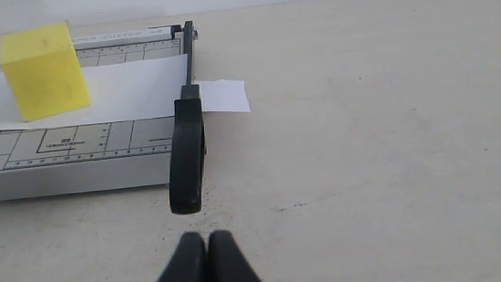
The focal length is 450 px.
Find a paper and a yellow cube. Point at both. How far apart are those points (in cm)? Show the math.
Paper: at (138, 89), depth ≈ 43.6 cm
Yellow cube: at (40, 66), depth ≈ 38.6 cm
Difference across the image ≈ 7.7 cm
Depth difference = 43.6 - 38.6 = 5.0 cm
Straight-line distance = √(difference across the image² + depth difference²) = √(7.7² + 5.0²) = 9.2 cm
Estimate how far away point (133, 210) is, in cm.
36.4
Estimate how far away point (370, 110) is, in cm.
43.2
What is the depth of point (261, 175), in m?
0.380
